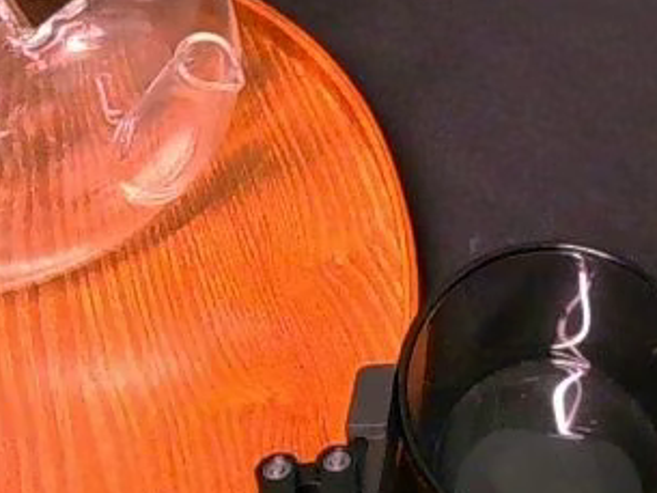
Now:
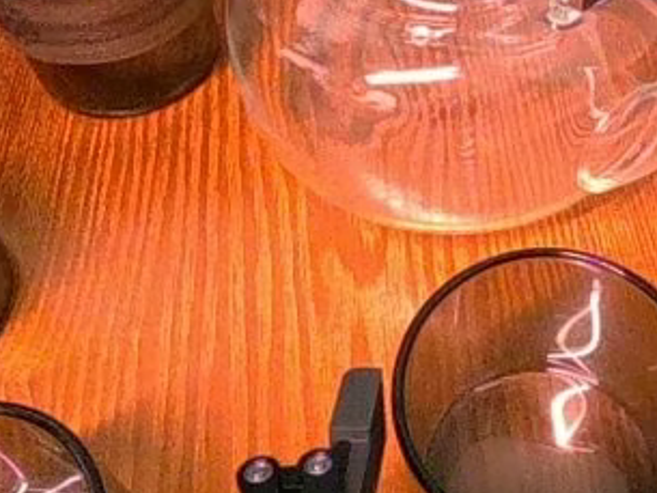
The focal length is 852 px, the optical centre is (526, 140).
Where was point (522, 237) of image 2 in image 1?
[114, 268]
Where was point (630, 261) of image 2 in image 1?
[229, 262]
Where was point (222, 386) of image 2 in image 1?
out of view
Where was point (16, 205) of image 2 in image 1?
out of view
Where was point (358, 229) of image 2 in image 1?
out of view
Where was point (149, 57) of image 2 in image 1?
out of view
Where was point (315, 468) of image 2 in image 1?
on the gripper
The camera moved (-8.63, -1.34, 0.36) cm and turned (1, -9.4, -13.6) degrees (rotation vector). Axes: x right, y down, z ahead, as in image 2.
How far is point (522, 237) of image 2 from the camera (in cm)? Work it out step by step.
Match in image 1: (114, 268)
Lens distortion: small
With the camera's turn undone = (114, 268) rotated by (-1, 9.4, 13.6) degrees = (255, 196)
Parallax in x = 255 − 522 = -267 px
Pixels from centre = 255 − 526 = -271 px
Depth = (focal length × move right − pixels from centre × move ahead) / parallax = (852 × (-8.63) − (-271) × 0.36) / (-267) = (-7352.76 − (-97.56)) / (-267) = -7255.2 / (-267) = 27.2 cm
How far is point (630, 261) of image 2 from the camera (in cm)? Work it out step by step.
Match in image 1: (229, 262)
Lens distortion: small
With the camera's turn undone = (229, 262) rotated by (-1, 9.4, 13.6) degrees = (356, 217)
Parallax in x = 356 − 630 = -274 px
Pixels from centre = 356 − 526 = -170 px
Depth = (focal length × move right − pixels from centre × move ahead) / parallax = (852 × (-8.63) − (-170) × 0.36) / (-274) = (-7352.76 − (-61.2)) / (-274) = -7291.56 / (-274) = 26.6 cm
